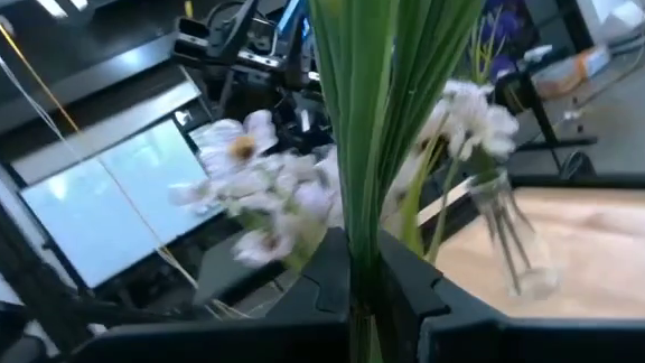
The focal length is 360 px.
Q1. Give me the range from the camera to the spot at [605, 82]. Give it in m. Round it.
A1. 3.9

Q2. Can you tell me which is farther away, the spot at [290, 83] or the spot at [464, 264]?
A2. spot at [464, 264]

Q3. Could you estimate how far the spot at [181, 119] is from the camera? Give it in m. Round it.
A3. 3.0

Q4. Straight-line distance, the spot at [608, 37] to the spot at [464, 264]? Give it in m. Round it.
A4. 5.5

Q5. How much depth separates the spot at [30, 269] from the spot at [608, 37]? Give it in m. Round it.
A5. 4.0

